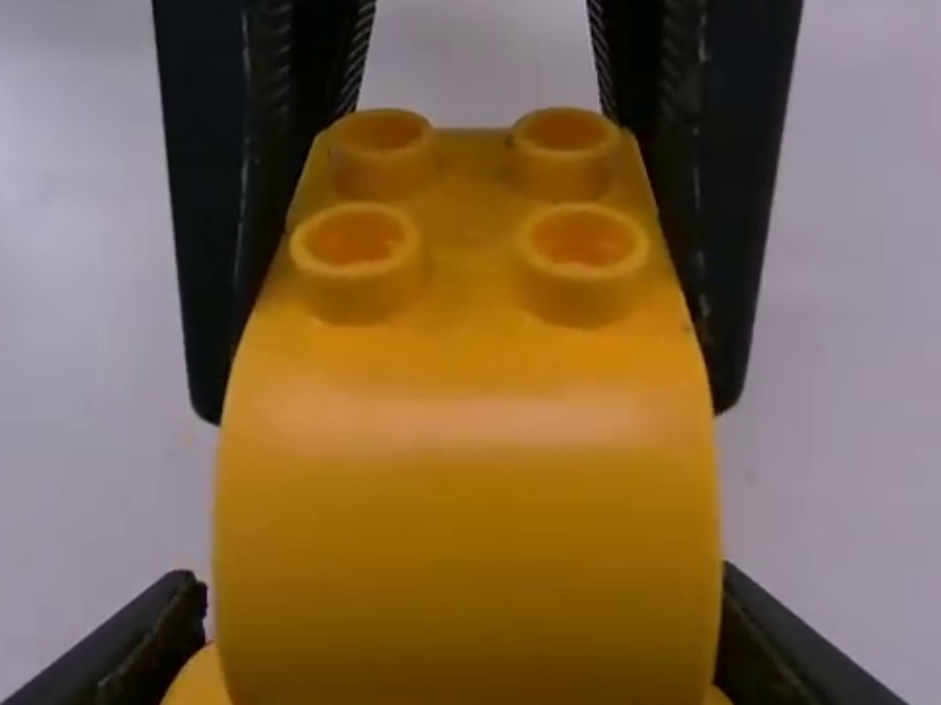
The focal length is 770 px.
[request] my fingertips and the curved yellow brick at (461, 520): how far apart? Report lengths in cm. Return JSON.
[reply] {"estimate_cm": 5.1}
